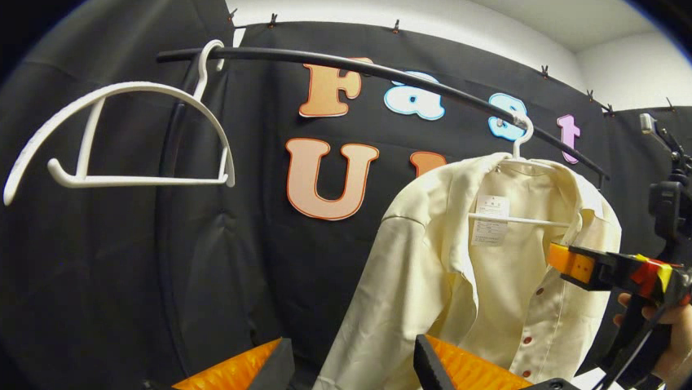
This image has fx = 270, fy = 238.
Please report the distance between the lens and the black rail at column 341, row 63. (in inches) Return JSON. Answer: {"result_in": 11.2}
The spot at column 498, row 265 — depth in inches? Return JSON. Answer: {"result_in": 13.6}
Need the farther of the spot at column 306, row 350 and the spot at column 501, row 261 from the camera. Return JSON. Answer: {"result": "spot at column 306, row 350"}
